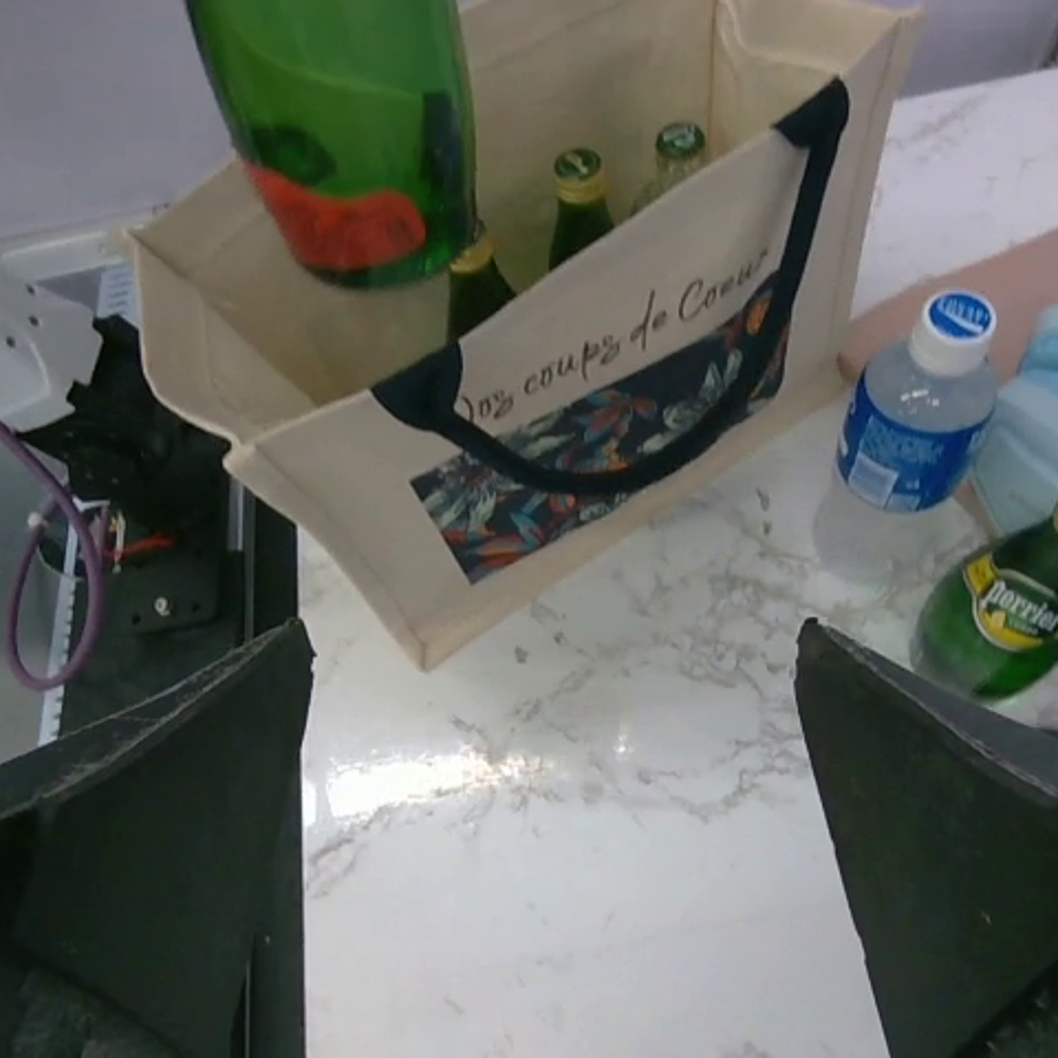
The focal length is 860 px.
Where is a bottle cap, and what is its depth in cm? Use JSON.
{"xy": [951, 340], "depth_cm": 34.7}
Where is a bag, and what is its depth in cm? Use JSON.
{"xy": [437, 463], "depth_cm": 41.2}
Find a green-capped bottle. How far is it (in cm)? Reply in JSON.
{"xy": [1003, 616], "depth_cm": 38.6}
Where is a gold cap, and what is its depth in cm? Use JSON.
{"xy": [578, 166], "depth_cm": 44.4}
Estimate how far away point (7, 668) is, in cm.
56.2
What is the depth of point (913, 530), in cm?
45.7
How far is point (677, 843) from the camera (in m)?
0.465
